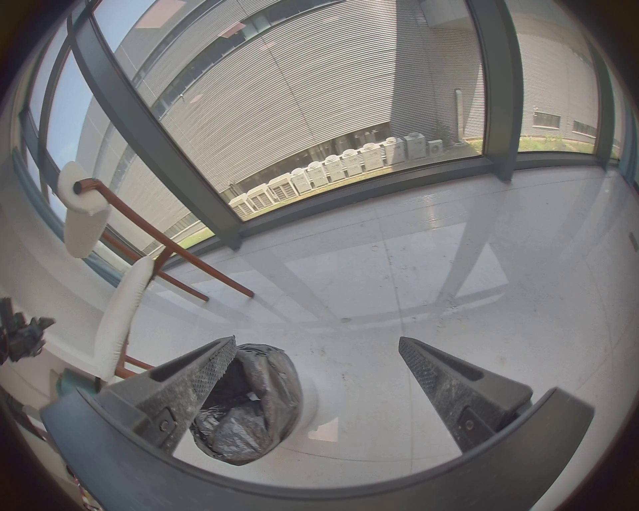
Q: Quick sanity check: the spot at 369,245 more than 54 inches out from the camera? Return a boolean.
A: False
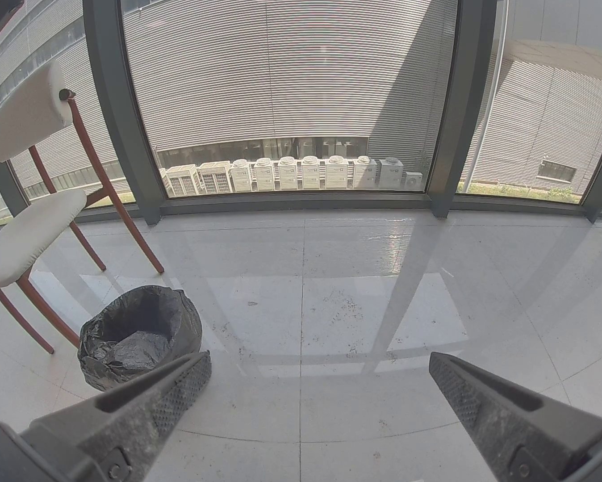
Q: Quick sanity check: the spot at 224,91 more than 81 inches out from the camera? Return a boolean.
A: False
